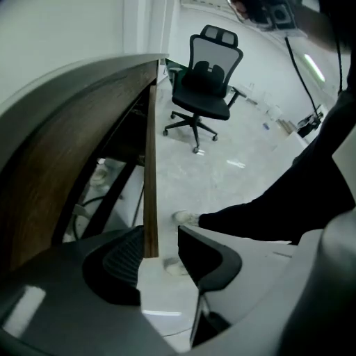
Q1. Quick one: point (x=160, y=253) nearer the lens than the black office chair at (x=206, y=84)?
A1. yes

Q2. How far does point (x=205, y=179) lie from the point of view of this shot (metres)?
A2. about 0.909 metres

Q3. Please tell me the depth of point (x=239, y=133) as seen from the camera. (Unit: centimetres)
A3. about 134.2 centimetres

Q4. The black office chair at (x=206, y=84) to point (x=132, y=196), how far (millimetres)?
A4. about 1169 millimetres

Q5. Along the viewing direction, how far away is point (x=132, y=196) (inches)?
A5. about 20.0 inches

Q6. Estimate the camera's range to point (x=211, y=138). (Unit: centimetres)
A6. about 115.2 centimetres

